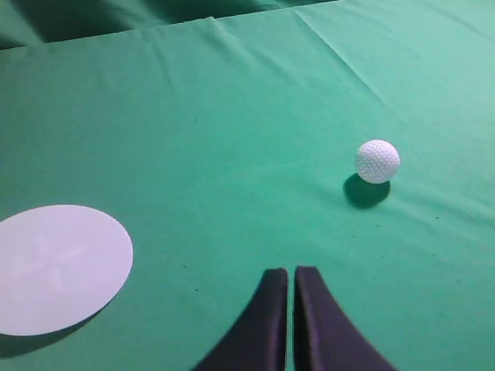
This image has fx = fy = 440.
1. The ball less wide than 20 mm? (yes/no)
no
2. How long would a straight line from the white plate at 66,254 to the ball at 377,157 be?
approx. 262 mm
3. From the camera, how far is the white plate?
approx. 339 mm
